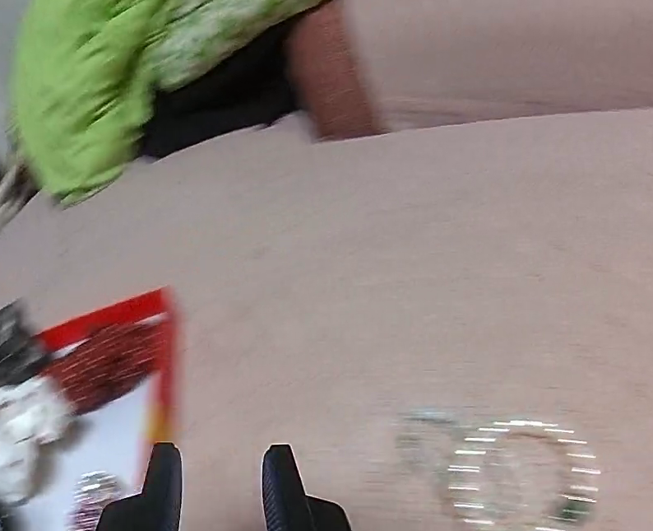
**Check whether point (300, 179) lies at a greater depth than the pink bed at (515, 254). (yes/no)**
yes

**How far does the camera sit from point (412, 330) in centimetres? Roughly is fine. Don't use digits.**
thirty-one centimetres

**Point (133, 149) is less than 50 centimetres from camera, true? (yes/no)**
no

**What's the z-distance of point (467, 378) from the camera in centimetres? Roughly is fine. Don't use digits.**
twenty-seven centimetres

